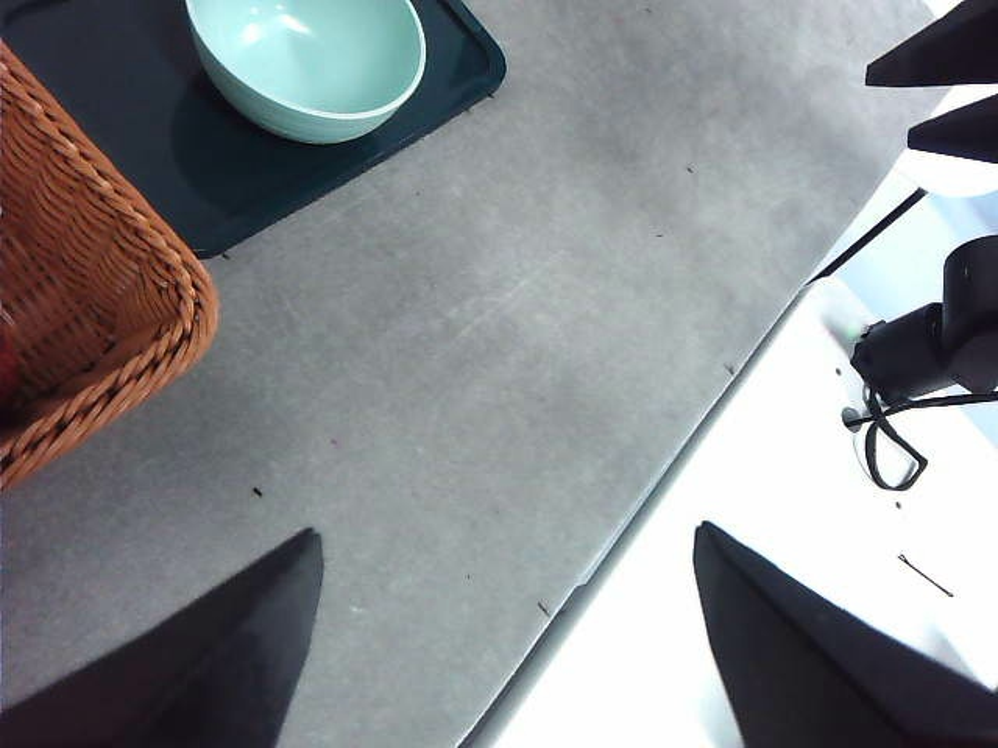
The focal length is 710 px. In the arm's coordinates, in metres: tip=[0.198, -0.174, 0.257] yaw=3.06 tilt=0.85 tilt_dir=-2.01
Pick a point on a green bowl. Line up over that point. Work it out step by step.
Green bowl: at (307, 64)
Spot straight below the gripper: (320, 641)
Gap right in the picture ≈ -0.043 m
Gap up in the picture ≈ 0.318 m
Picture right, in the arm's axes = (cos(yaw), sin(yaw)) = (cos(3.06), sin(3.06)) = (-0.997, 0.082)
Picture up, in the arm's axes = (-sin(yaw), cos(yaw)) = (-0.082, -0.997)
Move = gap right × picture right + gap up × picture up = -0.043 × (-0.997, 0.082) + 0.318 × (-0.082, -0.997) = (0.017, -0.321) m
Target = tip + move = (0.198, -0.174) + (0.017, -0.321) = (0.215, -0.495) m
Distance to move = √(0.017² + (-0.321)²) = 0.321 m
Already lined up (within 0.02 m)? 0.321 ≥ 0.02, so no
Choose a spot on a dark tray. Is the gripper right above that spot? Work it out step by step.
Dark tray: at (451, 70)
Spot straight below the gripper: (320, 641)
Gap right in the picture ≈ 0.046 m
Gap up in the picture ≈ 0.351 m
Picture right, in the arm's axes = (cos(yaw), sin(yaw)) = (cos(3.06), sin(3.06)) = (-0.997, 0.082)
Picture up, in the arm's axes = (-sin(yaw), cos(yaw)) = (-0.082, -0.997)
Move = gap right × picture right + gap up × picture up = 0.046 × (-0.997, 0.082) + 0.351 × (-0.082, -0.997) = (-0.075, -0.346) m
Target = tip + move = (0.198, -0.174) + (-0.075, -0.346) = (0.123, -0.520) m
Distance to move = √((-0.075)² + (-0.346)²) = 0.354 m
Lined up (within 0.02 m)? 0.354 ≥ 0.02, so no
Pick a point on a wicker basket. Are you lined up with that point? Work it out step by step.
Wicker basket: at (95, 310)
Spot straight below the gripper: (320, 641)
Gap right in the picture ≈ -0.115 m
Gap up in the picture ≈ 0.135 m
Picture right, in the arm's axes = (cos(yaw), sin(yaw)) = (cos(3.06), sin(3.06)) = (-0.997, 0.082)
Picture up, in the arm's axes = (-sin(yaw), cos(yaw)) = (-0.082, -0.997)
Move = gap right × picture right + gap up × picture up = -0.115 × (-0.997, 0.082) + 0.135 × (-0.082, -0.997) = (0.104, -0.144) m
Target = tip + move = (0.198, -0.174) + (0.104, -0.144) = (0.302, -0.318) m
Distance to move = √(0.104² + (-0.144)²) = 0.178 m
Lined up (within 0.02 m)? 0.178 ≥ 0.02, so no
